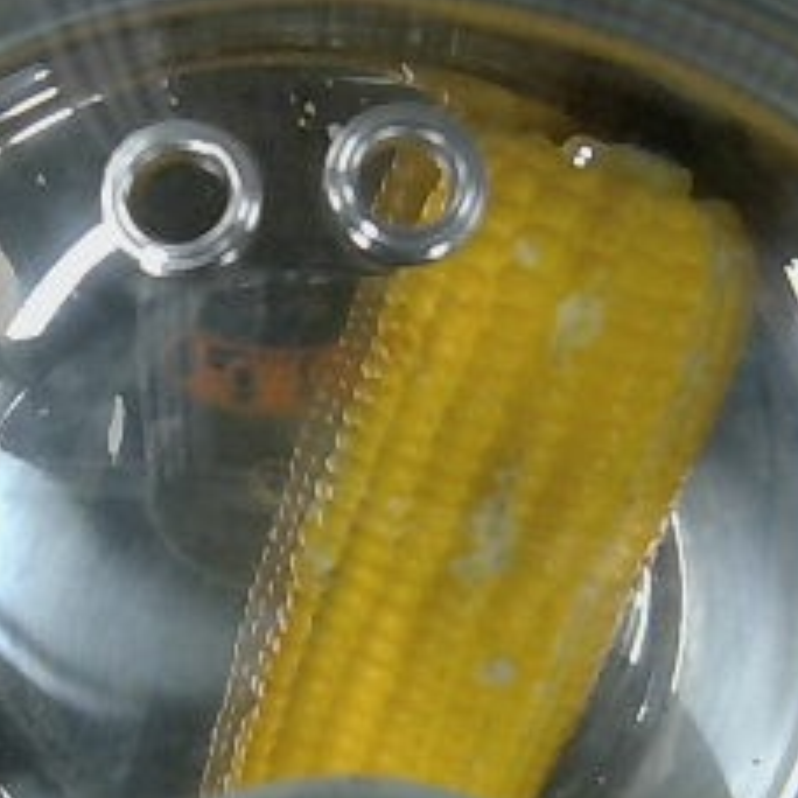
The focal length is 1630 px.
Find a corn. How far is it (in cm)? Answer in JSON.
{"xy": [481, 495], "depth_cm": 22.2}
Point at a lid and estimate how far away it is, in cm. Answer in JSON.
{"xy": [295, 295], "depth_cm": 22.2}
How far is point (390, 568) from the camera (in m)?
0.227
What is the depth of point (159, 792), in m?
0.247
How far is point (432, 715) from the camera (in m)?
0.229
